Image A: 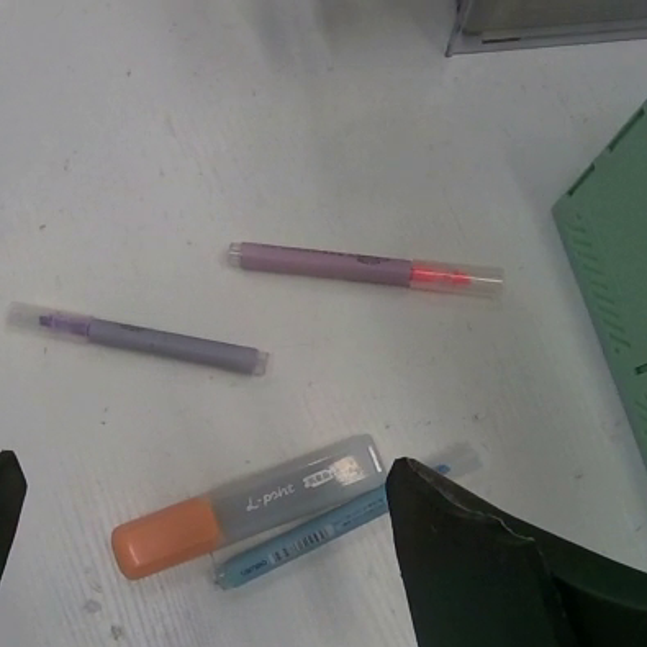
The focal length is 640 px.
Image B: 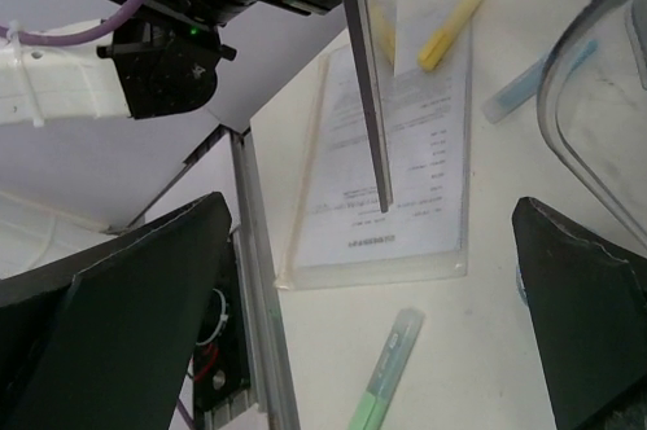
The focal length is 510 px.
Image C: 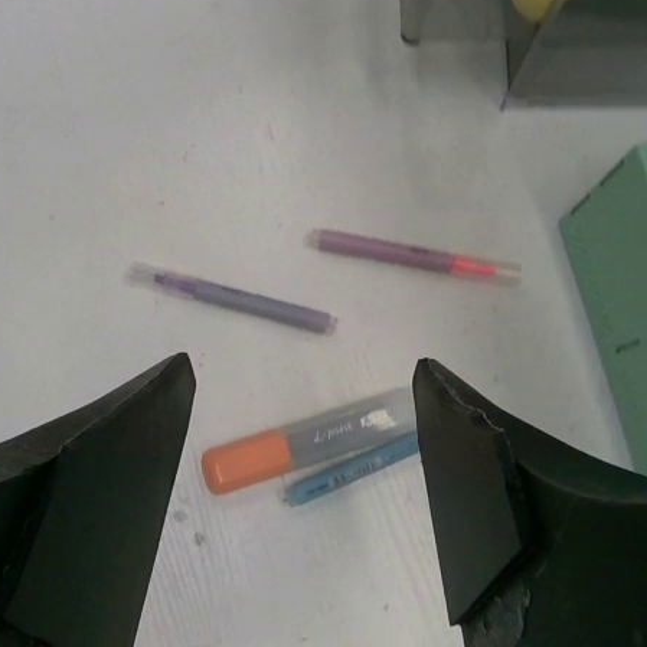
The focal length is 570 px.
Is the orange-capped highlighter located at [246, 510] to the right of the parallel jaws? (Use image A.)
yes
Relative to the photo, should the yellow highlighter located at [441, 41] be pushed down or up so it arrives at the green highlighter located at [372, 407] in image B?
down
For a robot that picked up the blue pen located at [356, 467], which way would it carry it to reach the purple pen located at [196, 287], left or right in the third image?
left
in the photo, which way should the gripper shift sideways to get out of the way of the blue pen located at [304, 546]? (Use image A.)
left
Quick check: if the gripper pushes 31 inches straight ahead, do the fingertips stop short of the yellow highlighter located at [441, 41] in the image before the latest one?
no
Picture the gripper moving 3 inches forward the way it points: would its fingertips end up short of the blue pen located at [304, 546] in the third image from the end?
no
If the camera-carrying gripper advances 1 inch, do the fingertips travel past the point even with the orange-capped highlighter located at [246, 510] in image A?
no
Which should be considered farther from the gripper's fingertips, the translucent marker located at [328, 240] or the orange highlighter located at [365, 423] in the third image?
translucent marker
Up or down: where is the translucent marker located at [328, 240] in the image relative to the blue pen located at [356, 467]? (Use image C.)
up
